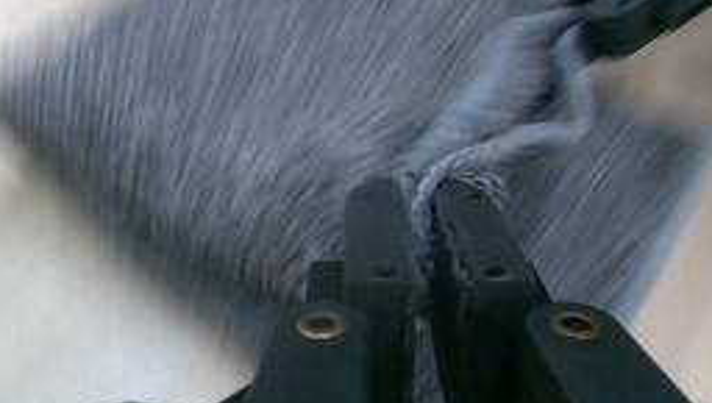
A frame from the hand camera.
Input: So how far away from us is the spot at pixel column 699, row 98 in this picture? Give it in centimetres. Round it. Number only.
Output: 24
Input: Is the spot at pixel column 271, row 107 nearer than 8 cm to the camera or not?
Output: No
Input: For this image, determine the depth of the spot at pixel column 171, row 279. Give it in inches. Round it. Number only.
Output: 6
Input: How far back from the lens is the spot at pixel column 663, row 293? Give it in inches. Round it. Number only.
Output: 7
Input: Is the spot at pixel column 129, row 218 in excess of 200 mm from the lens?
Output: No
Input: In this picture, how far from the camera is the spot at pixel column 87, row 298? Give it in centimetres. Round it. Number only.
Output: 14
